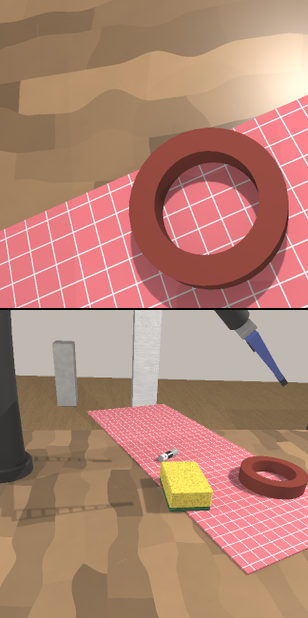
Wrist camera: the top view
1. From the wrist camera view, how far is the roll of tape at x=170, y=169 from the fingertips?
Looks like 21.3 cm.
